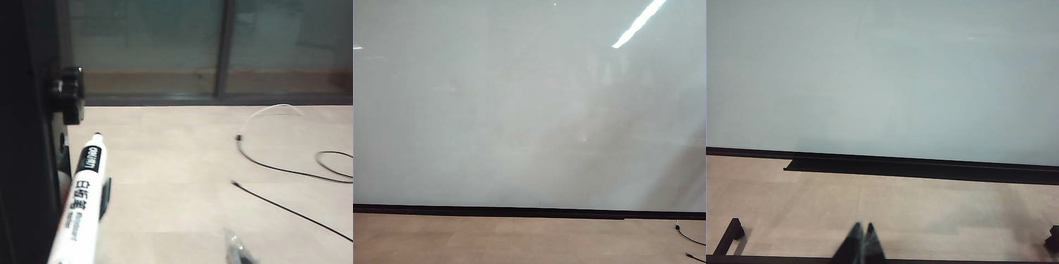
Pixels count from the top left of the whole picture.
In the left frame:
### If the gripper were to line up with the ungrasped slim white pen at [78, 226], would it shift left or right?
left

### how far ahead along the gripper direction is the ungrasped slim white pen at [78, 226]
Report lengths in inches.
0.8 inches

